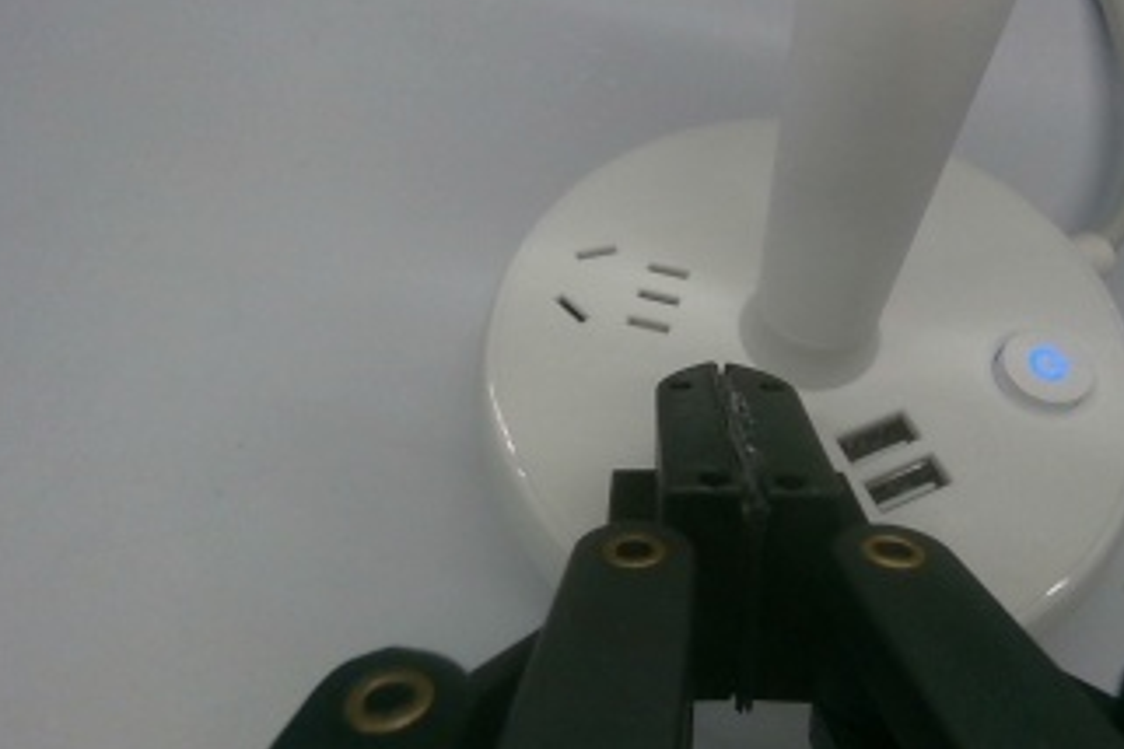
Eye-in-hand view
Looking at the blue-lit power button, how wide is it?
=> Roughly 1.7 centimetres
